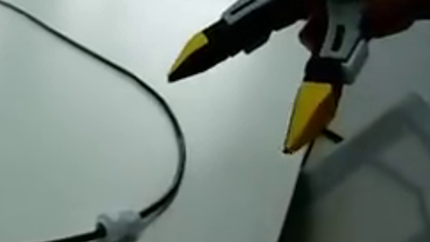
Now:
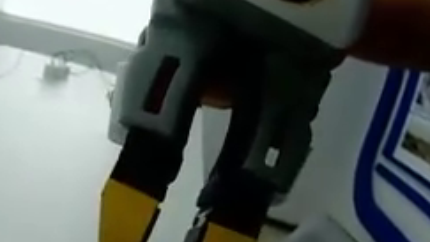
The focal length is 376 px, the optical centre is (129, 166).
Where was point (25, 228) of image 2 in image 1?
[154, 76]
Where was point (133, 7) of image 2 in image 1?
out of view
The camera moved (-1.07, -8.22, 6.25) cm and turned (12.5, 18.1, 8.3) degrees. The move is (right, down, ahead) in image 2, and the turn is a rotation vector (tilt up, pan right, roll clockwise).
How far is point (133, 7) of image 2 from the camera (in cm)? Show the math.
Match in image 1: out of view, so can't triangulate
Depth by eye ≈ 231.9 cm
